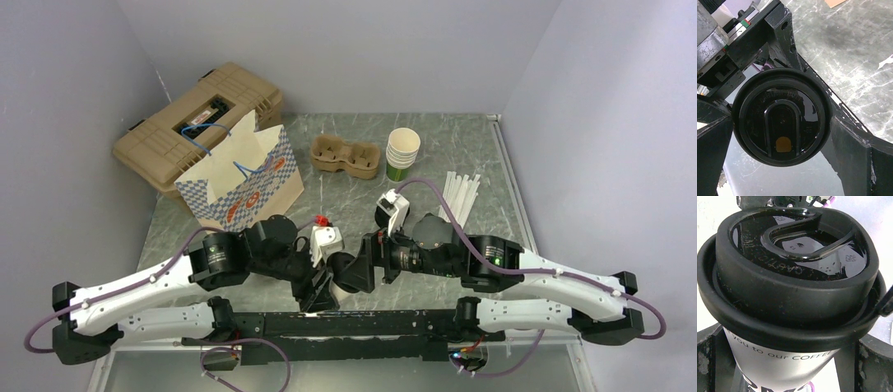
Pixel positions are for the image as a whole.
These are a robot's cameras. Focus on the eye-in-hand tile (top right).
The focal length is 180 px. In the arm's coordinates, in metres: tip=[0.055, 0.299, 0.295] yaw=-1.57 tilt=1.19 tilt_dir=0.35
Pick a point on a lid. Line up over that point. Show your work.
Lid: at (781, 122)
Where the gripper would land: (781, 119)
Error right in the picture ~ 0.000 m
Error up in the picture ~ -0.003 m
Picture right, in the arm's axes = (cos(yaw), sin(yaw)) = (cos(-1.57), sin(-1.57)) = (0.001, -1.000)
Picture up, in the arm's axes = (-sin(yaw), cos(yaw)) = (1.000, 0.001)
Move = error right * picture right + error up * picture up = 0.000 * (0.001, -1.000) + (-0.003) * (1.000, 0.001) = (-0.003, 0.000) m
Goal = tip + move = (0.055, 0.299) + (-0.003, 0.000) = (0.052, 0.299) m
Distance to move = sqrt((-0.003)**2 + 0.000**2) = 0.003 m
Already lined up (within 0.02 m)? 0.003 < 0.02, so yes
